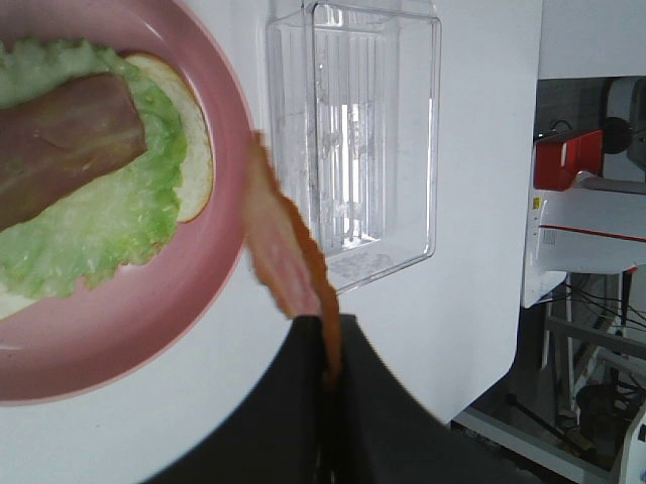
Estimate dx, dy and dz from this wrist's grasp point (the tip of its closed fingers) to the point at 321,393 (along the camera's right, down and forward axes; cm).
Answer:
(0.0, 0.3, -2.1)

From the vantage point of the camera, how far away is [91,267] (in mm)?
248

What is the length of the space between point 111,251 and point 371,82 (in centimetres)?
24.9

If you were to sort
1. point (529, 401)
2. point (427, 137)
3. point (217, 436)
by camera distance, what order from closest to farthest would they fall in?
1. point (217, 436)
2. point (427, 137)
3. point (529, 401)

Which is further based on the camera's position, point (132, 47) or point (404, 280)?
point (404, 280)

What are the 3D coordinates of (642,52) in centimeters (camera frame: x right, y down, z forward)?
(34.7, -18.1, 54.2)

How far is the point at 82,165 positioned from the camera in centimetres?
23.2

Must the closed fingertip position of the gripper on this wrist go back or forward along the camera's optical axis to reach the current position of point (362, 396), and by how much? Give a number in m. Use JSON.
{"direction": "back", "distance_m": 0.039}

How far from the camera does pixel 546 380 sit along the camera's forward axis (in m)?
2.90

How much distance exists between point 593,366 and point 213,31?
3.35 metres

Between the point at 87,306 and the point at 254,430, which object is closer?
the point at 254,430

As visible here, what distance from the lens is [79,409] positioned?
283 mm

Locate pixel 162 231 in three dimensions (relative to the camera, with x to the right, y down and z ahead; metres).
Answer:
(-0.086, 0.006, 0.270)

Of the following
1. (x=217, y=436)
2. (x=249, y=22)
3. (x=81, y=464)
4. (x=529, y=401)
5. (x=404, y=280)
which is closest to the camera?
(x=217, y=436)

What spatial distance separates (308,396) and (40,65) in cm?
20.8

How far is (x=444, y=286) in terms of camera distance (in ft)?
1.76

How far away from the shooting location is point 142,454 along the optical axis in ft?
1.03

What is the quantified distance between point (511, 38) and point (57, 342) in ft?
1.72

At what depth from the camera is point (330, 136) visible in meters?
0.38

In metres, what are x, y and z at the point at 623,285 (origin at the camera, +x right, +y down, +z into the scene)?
(1.979, 0.431, 3.293)

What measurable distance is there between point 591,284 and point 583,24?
273.5cm

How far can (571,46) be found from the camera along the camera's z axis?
23.10 inches

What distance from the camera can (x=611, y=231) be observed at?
1662 millimetres

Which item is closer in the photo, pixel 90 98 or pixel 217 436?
pixel 217 436

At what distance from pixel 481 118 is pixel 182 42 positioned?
36.2 centimetres

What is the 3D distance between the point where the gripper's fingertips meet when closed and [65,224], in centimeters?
16.9

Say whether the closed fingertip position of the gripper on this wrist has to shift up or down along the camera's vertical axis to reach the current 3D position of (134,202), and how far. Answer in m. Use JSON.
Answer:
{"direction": "up", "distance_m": 0.041}
